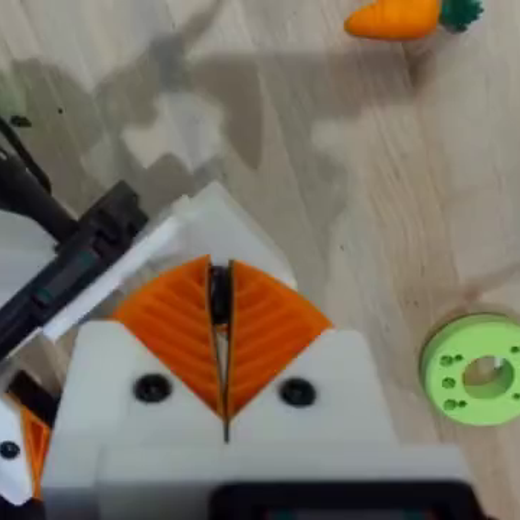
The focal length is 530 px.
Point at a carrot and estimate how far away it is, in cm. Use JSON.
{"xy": [386, 22], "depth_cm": 32.1}
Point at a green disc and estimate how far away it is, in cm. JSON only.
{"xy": [486, 403], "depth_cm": 40.1}
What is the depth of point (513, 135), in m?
0.361
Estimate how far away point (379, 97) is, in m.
0.358
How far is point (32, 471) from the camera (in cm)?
24.4
